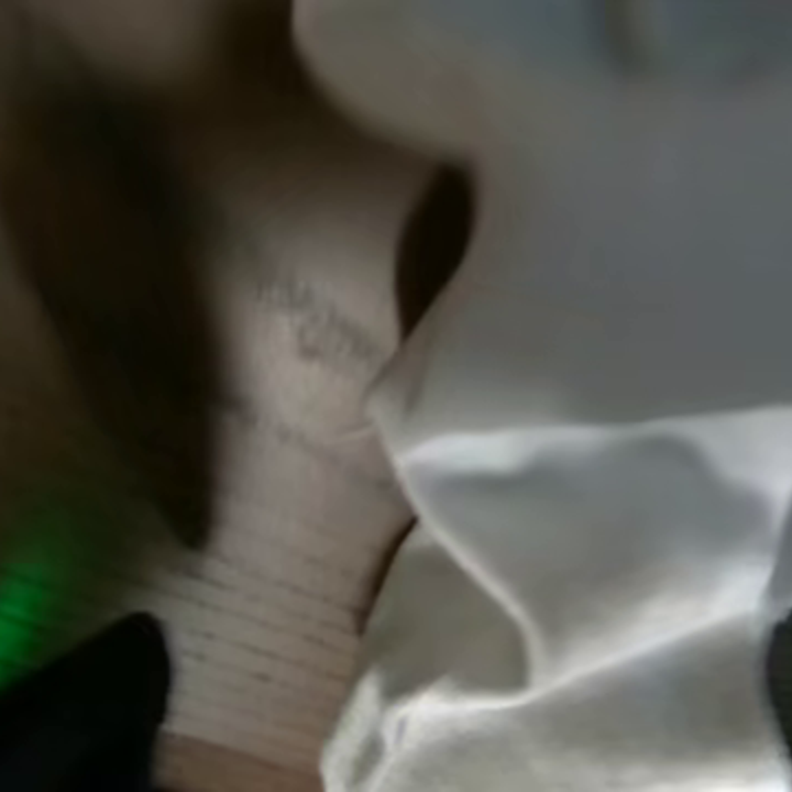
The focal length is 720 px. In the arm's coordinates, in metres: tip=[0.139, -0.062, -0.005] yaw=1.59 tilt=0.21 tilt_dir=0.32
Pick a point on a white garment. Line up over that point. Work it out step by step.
White garment: at (768, 388)
Where the gripper would land: (462, 649)
Error right in the image ≈ 0.032 m
Error up in the image ≈ 0.040 m
Image right, in the arm's axes = (cos(yaw), sin(yaw)) = (cos(1.59), sin(1.59)) = (-0.019, 1.000)
Image up, in the arm's axes = (-sin(yaw), cos(yaw)) = (-1.000, -0.019)
Move = error right * image right + error up * image up = 0.032 * (-0.019, 1.000) + 0.040 * (-1.000, -0.019) = (-0.041, 0.031) m
Goal = tip + move = (0.139, -0.062) + (-0.041, 0.031) = (0.098, -0.031) m
Length of the move = sqrt((-0.041)^2 + 0.031^2) = 0.051 m
Lined up already (within 0.02 m)? 0.051 >= 0.02, so no
